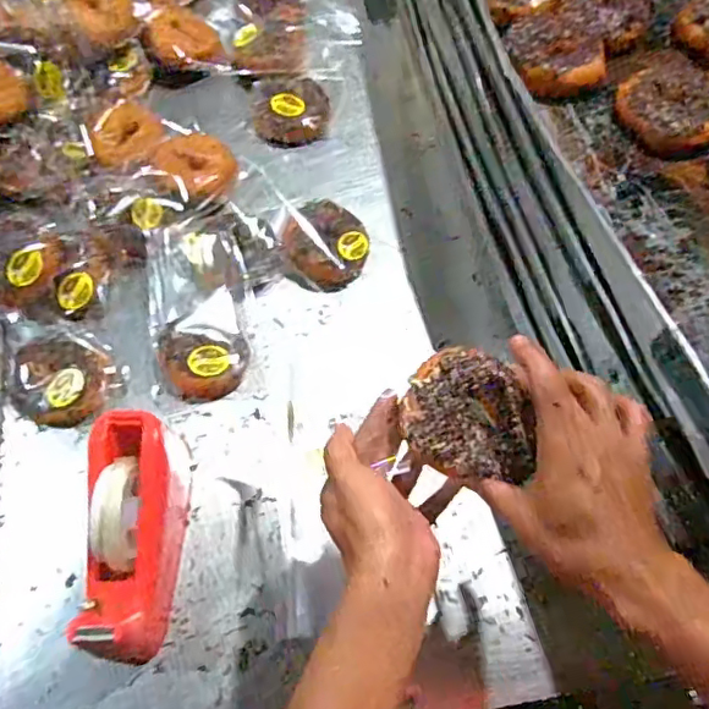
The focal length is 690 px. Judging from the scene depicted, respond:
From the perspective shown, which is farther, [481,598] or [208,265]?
[208,265]

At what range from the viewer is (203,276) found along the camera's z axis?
75.2 centimetres

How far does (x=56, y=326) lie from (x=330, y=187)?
35.4 cm

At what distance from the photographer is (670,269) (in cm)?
57.2

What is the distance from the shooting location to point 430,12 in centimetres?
83.1

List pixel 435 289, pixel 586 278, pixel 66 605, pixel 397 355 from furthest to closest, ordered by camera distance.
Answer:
pixel 435 289 → pixel 397 355 → pixel 66 605 → pixel 586 278

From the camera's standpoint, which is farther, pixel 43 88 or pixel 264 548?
pixel 43 88

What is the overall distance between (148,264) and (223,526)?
29.5cm

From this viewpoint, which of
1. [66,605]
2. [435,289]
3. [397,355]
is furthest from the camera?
[435,289]

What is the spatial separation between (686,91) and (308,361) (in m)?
0.454

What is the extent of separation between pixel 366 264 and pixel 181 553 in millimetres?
366

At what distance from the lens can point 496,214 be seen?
72.1 cm

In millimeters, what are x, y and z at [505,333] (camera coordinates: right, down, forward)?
(171, -24, 775)

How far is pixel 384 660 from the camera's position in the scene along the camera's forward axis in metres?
0.396

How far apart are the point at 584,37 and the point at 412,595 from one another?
560mm

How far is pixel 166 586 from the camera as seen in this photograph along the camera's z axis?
0.638 metres

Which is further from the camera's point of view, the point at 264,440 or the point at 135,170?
the point at 135,170

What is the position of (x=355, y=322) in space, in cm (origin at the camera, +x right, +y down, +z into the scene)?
(0.1, -3.6, 75.8)

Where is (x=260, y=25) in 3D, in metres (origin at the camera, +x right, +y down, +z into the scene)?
(-0.128, -0.449, 0.934)

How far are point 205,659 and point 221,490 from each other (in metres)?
0.153

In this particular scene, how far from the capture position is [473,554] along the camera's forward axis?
0.661 metres

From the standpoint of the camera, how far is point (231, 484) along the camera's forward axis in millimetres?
682

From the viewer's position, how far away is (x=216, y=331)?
74.0cm
